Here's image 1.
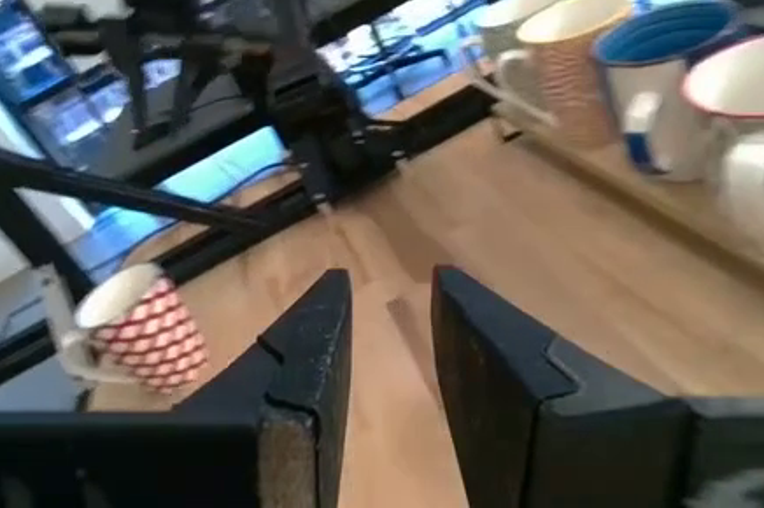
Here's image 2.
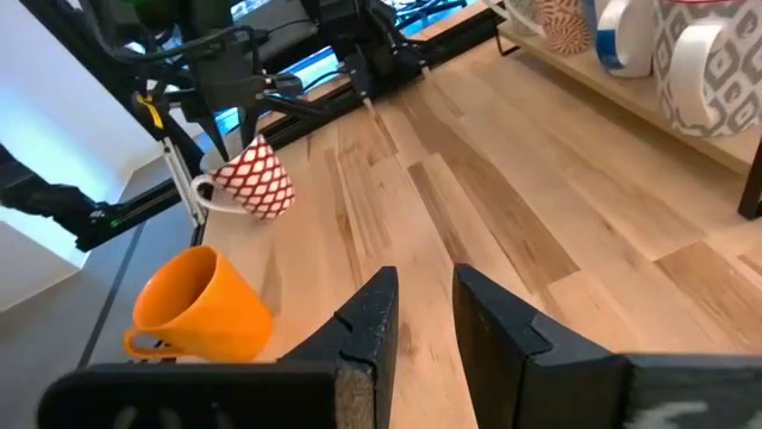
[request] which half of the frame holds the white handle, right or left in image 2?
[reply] Right
